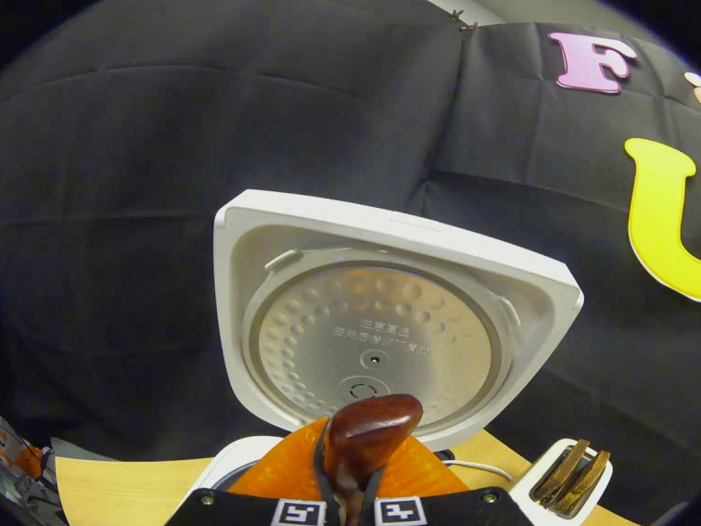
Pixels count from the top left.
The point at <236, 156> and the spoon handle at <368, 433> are 0.808 metres apart.
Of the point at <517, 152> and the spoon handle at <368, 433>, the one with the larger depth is the point at <517, 152>.
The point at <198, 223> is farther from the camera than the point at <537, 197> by 0.248 metres.
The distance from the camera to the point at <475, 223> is 0.578 metres.
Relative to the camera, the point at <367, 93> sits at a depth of 0.657 metres.
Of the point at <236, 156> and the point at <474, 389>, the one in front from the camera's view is the point at <474, 389>.
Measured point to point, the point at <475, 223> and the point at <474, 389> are 0.464 metres apart.
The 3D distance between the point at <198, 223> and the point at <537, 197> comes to 0.814 metres.
